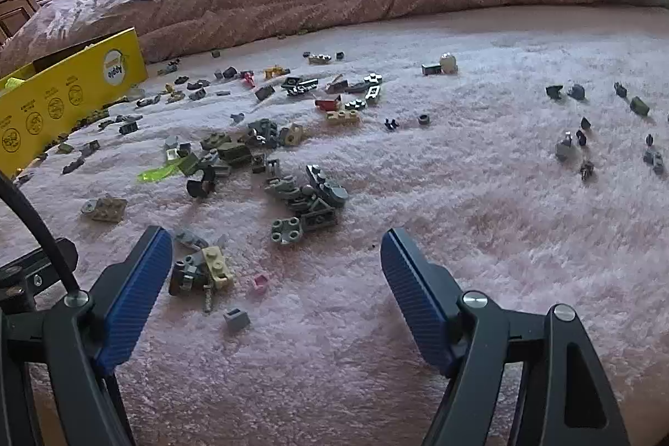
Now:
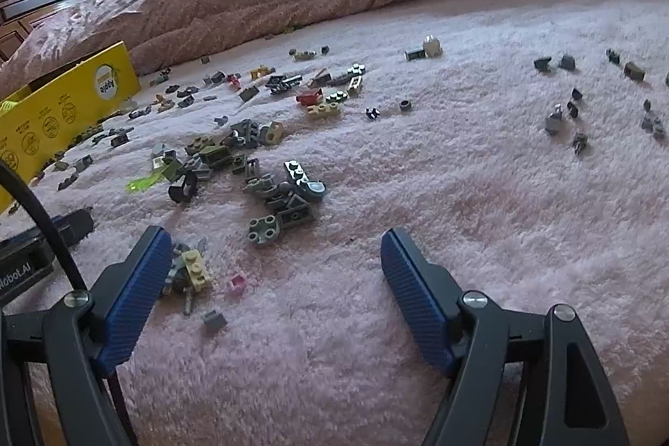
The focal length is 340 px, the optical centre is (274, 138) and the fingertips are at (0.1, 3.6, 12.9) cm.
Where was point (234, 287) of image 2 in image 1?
[256, 286]
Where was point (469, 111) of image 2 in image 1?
[485, 130]
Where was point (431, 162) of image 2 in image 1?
[449, 177]
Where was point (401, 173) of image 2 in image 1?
[421, 185]
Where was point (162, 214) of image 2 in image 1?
[178, 207]
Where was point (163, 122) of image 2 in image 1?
[175, 114]
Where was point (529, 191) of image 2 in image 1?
[539, 211]
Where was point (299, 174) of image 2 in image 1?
[321, 178]
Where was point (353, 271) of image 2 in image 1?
[375, 276]
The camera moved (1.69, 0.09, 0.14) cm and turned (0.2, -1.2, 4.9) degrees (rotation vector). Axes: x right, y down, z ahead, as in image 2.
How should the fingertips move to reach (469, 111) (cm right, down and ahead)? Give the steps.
Match in image 1: (485, 130)
Lens distortion: too large to triangulate
Depth ≈ 17.1 cm
Right of the camera ≈ 11.1 cm
Down from the camera ≈ -1.5 cm
From the fingertips = (right, down, depth) − fingertips = (11.1, -1.5, 17.1) − (0.1, 3.6, 12.9) = (11.0, -5.1, 4.2) cm
If I closed now, would that point be between the fingertips? no
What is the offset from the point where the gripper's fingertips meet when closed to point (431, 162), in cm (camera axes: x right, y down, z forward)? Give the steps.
Match in image 1: (449, 177)
Lens distortion: too large to triangulate
Depth ≈ 15.0 cm
Right of the camera ≈ 7.5 cm
Down from the camera ≈ 1.2 cm
From the fingertips = (right, down, depth) − fingertips = (7.5, 1.2, 15.0) − (0.1, 3.6, 12.9) = (7.4, -2.4, 2.1) cm
If I closed now, would that point be between the fingertips? no
